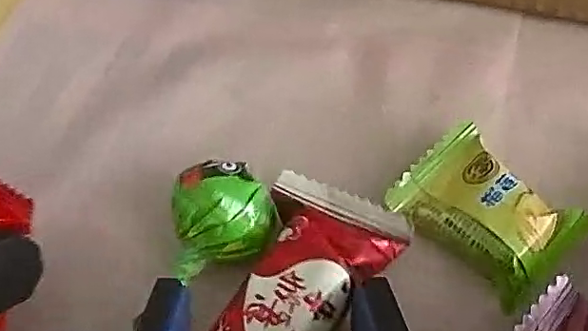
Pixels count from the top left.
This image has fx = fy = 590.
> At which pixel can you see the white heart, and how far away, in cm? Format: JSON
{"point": [291, 315], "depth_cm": 11.4}
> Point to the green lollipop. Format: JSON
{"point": [220, 210]}
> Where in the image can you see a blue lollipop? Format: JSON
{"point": null}
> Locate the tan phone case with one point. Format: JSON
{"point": null}
